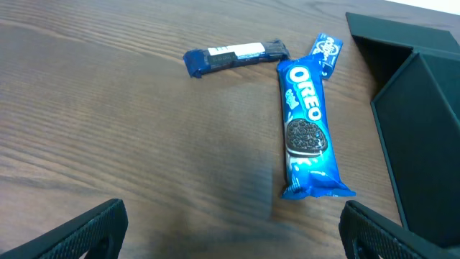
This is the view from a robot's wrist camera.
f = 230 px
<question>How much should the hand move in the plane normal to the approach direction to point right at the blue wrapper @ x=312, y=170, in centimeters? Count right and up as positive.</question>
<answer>[+6.6, -4.2]</answer>
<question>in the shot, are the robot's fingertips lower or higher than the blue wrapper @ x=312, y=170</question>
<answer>lower</answer>
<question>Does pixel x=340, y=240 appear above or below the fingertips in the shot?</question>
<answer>below</answer>
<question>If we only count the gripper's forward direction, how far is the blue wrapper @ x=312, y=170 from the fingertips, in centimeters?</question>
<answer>8.7</answer>
